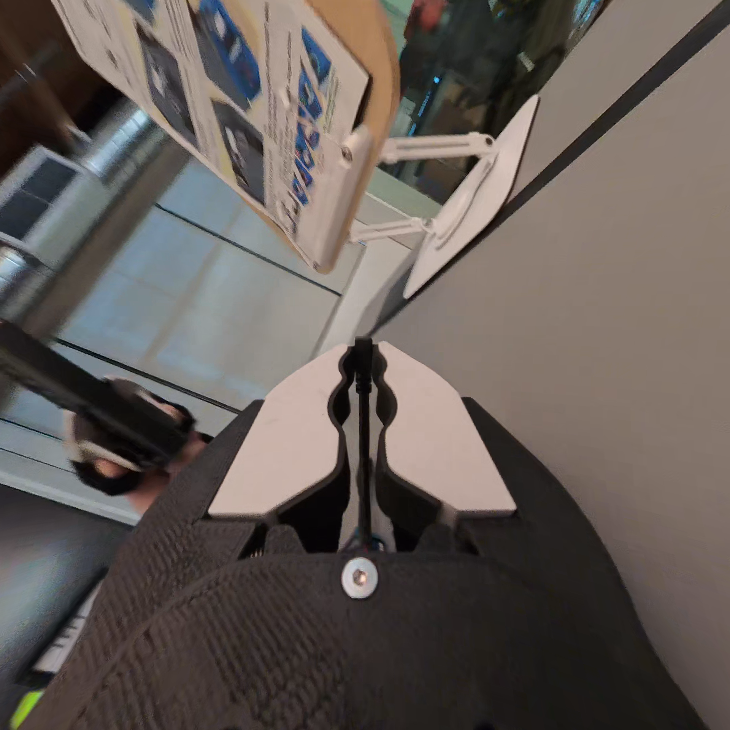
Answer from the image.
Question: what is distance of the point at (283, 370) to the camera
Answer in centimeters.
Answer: 307.3

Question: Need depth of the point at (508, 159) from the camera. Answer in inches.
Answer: 11.9

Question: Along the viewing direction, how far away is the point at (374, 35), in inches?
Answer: 7.6

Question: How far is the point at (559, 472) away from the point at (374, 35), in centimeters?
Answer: 26.7

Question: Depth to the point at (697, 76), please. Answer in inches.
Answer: 5.3

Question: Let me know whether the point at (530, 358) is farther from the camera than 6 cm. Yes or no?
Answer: yes

